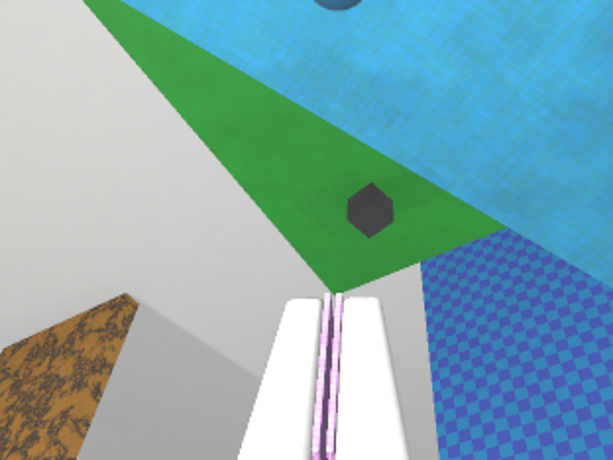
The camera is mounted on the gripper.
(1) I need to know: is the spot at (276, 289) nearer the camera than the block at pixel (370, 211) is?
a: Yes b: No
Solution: b
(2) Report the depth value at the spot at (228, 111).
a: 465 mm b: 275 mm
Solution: a
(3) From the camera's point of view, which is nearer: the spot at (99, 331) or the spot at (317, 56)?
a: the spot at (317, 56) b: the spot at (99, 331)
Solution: a
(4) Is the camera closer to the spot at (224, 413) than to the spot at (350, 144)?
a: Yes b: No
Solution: b
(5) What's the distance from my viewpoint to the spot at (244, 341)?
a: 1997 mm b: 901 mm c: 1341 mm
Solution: a
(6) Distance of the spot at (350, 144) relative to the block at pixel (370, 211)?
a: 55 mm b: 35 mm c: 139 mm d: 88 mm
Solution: a
